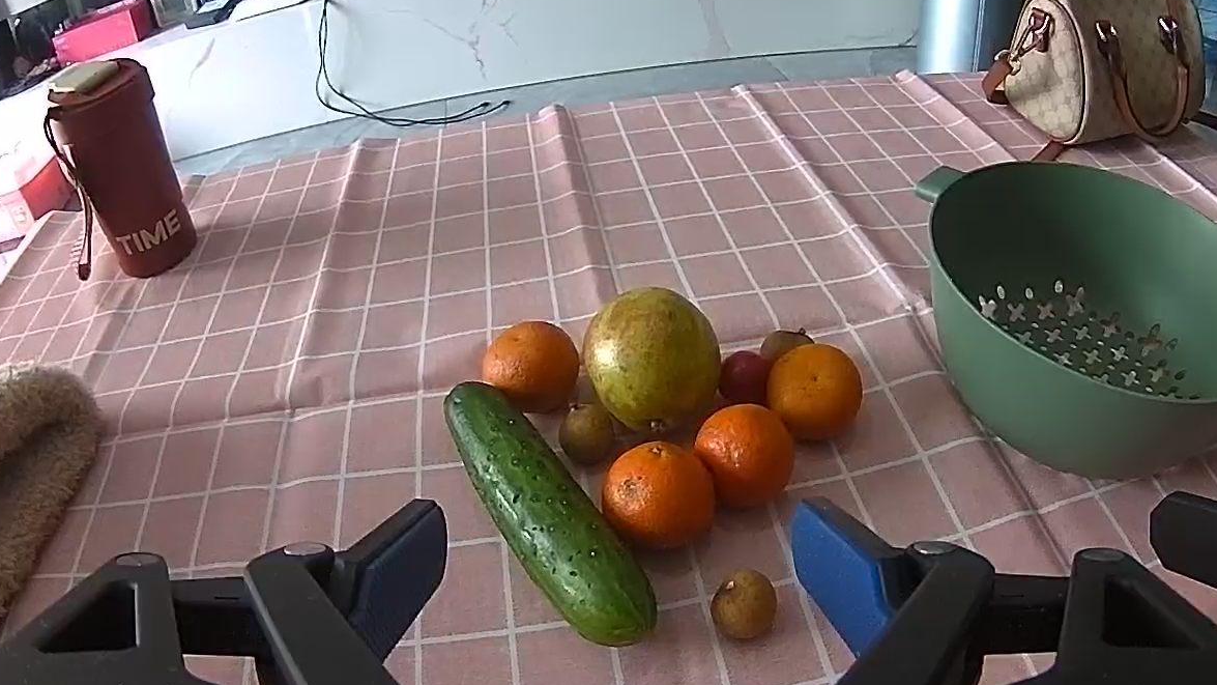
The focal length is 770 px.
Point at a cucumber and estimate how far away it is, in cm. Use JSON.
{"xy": [550, 515], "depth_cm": 28.4}
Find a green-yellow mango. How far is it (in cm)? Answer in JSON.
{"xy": [652, 354], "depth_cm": 32.5}
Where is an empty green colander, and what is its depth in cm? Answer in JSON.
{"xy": [1102, 329], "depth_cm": 38.5}
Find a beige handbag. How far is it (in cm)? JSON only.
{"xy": [1097, 62], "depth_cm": 50.7}
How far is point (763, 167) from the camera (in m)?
0.552
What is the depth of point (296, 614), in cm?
8.1
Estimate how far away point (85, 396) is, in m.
0.362
